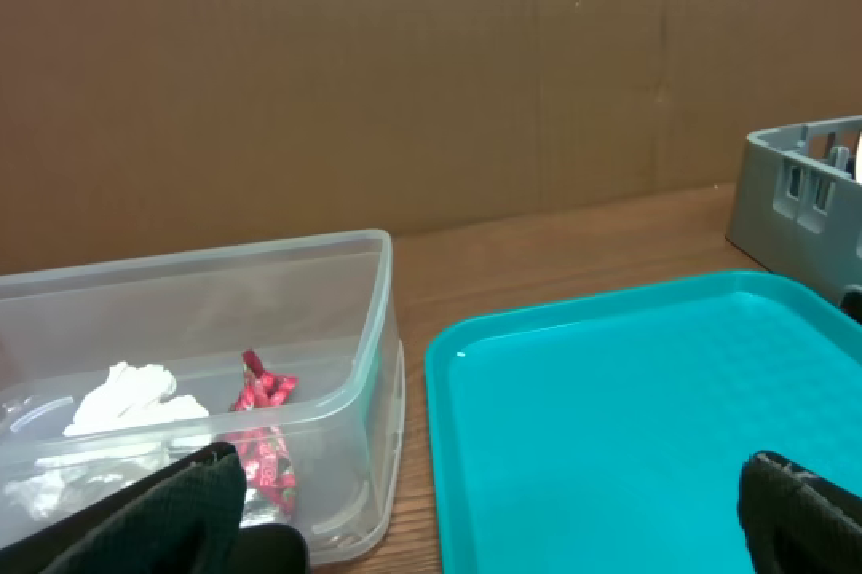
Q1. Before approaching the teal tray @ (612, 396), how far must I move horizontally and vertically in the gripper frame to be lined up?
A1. right 7.9 cm / down 14.5 cm

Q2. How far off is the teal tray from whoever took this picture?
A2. 34.6 cm

